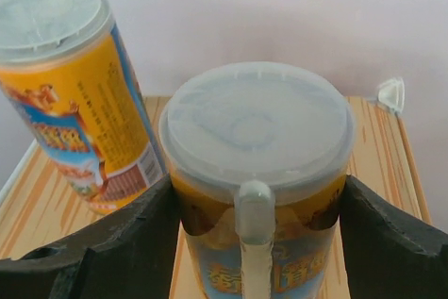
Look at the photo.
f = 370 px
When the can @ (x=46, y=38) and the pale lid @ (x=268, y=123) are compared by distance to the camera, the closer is the pale lid.
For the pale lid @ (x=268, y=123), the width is 61mm.
